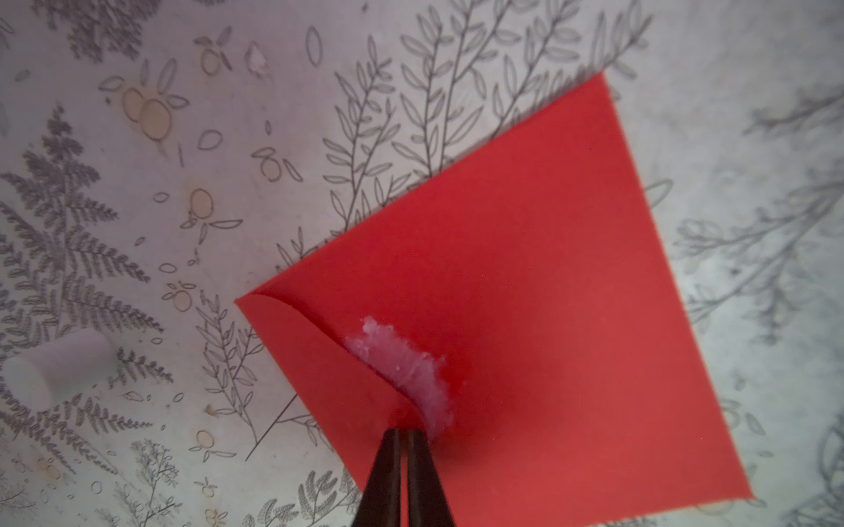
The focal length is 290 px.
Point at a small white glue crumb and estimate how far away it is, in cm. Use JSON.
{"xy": [409, 366], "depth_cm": 8.5}
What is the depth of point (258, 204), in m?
0.08
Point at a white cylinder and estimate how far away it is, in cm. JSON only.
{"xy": [63, 374], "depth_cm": 9.5}
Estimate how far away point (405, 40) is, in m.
0.06
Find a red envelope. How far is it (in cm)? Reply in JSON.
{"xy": [511, 268], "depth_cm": 7.2}
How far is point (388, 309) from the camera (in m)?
0.08
